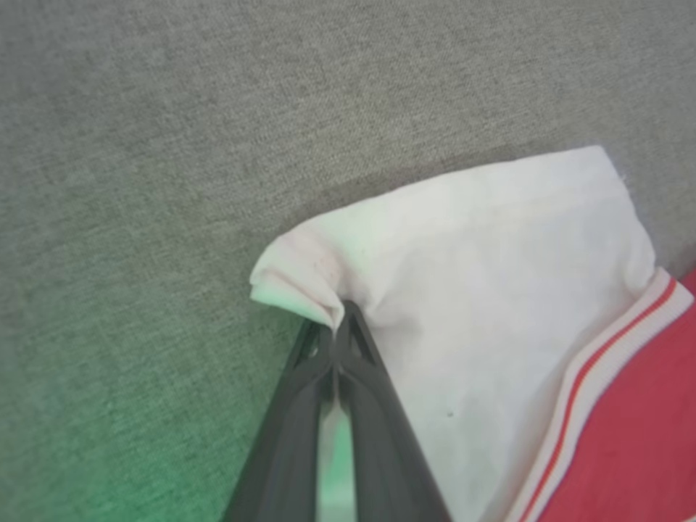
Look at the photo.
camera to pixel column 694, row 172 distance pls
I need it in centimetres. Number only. 16.3
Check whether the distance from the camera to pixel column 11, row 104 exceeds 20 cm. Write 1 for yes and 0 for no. 0
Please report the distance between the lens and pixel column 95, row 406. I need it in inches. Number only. 3.9
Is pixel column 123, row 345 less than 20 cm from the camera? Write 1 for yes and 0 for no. 1
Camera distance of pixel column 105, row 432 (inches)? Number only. 4.0
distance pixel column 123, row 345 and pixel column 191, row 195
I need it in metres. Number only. 0.049
